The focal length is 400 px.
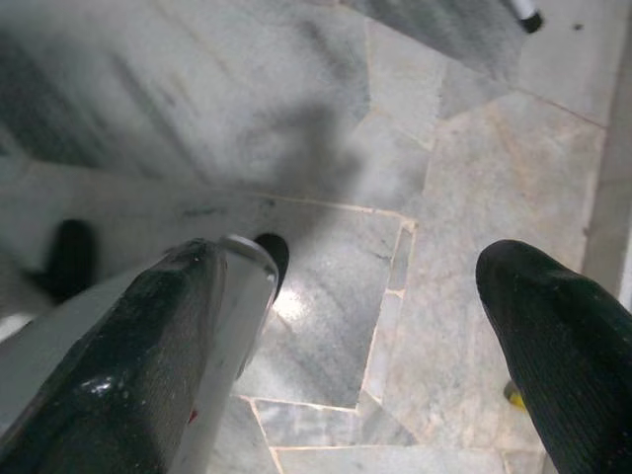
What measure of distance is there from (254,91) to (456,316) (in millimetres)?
490

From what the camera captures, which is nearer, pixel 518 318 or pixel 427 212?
pixel 518 318

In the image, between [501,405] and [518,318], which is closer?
[518,318]

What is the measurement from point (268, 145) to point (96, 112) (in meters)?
0.272

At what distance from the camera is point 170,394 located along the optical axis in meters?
0.068

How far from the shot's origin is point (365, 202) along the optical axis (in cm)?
65.1

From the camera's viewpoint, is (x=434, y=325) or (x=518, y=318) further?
(x=434, y=325)

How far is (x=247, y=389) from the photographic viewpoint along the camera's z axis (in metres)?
0.642

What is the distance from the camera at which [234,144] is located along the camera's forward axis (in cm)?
64.0

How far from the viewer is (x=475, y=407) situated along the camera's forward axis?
2.163 ft

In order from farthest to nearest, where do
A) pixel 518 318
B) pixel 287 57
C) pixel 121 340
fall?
pixel 287 57 → pixel 518 318 → pixel 121 340

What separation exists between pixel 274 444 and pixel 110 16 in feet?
2.380

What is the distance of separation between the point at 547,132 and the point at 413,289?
1.144ft

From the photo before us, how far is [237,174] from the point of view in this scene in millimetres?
641

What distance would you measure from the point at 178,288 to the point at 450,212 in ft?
2.100

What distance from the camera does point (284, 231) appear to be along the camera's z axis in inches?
25.36

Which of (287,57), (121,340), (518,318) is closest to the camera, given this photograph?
(121,340)

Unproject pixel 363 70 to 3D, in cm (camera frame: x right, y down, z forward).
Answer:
(8.3, -26.0, 65.0)

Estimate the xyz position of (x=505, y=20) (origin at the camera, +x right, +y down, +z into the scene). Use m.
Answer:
(0.321, -0.351, 0.667)

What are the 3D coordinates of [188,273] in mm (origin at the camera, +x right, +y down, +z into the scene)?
(-24, 8, 78)

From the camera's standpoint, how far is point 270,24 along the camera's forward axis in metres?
0.642

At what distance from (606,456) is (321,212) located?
0.591 m

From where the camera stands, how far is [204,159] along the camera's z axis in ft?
2.095
